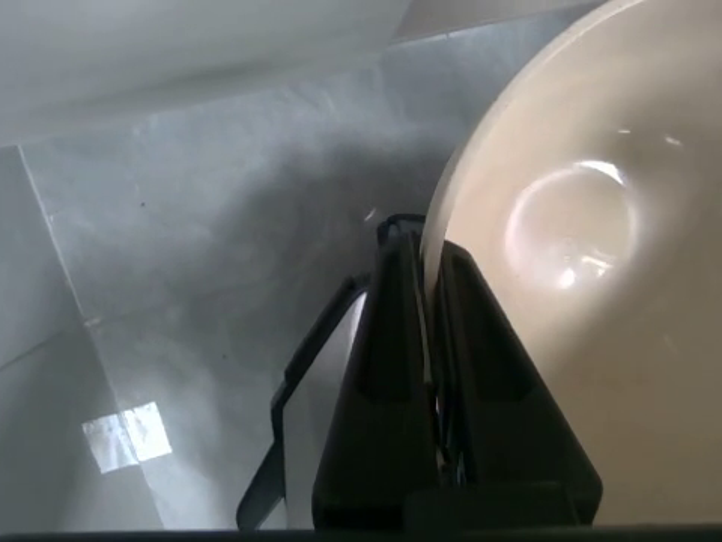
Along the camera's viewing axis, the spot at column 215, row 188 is 0.664m out.
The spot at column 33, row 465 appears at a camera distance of 0.523m.
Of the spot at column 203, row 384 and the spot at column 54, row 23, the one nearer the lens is the spot at column 54, row 23.
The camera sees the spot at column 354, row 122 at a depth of 0.665m.
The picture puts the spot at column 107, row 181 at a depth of 0.648m.
